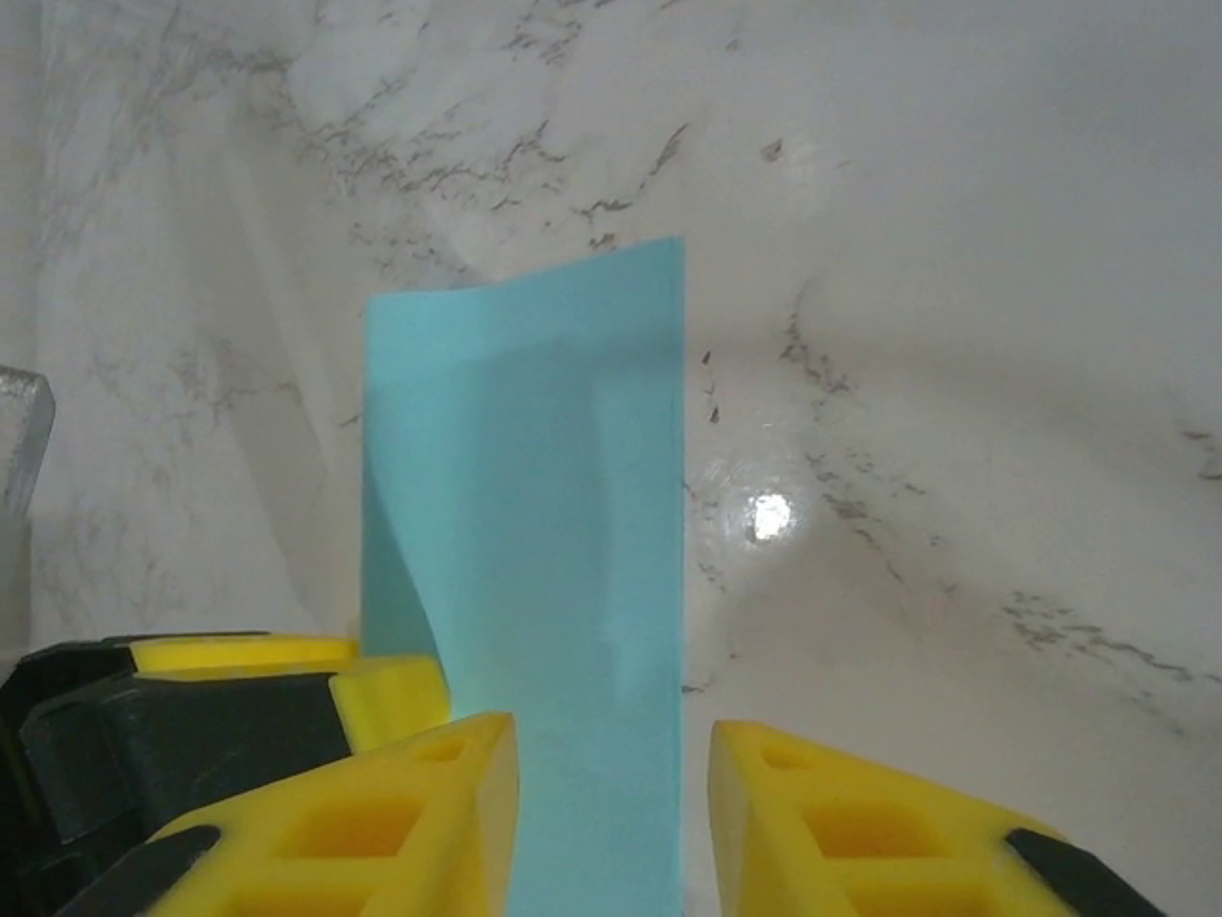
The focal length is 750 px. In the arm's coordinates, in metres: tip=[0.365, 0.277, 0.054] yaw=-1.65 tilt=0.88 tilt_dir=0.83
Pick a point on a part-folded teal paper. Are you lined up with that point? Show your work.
Part-folded teal paper: pixel (524, 400)
Spot straight below the gripper: (783, 699)
Error right in the picture ≈ -0.063 m
Error up in the picture ≈ 0.055 m
Picture right, in the arm's axes = (cos(yaw), sin(yaw)) = (cos(-1.65), sin(-1.65)) = (-0.079, -0.997)
Picture up, in the arm's axes = (-sin(yaw), cos(yaw)) = (0.997, -0.079)
Move = error right × picture right + error up × picture up = -0.063 × (-0.079, -0.997) + 0.055 × (0.997, -0.079) = (0.060, 0.058) m
Goal = tip + move = (0.365, 0.277) + (0.060, 0.058) = (0.425, 0.335) m
Distance to move = √(0.060² + 0.058²) = 0.083 m
Lined up (within 0.02 m)? 0.083 ≥ 0.02, so no
